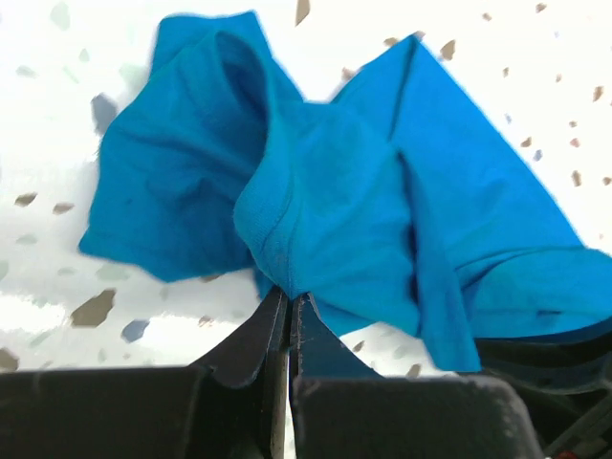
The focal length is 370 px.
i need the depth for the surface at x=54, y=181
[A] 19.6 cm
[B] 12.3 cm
A
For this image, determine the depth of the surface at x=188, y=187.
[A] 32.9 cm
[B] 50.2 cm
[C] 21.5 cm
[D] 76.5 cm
C
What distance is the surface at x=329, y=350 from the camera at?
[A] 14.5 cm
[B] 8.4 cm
B
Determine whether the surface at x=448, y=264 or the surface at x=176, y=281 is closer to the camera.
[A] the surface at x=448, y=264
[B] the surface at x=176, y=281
B
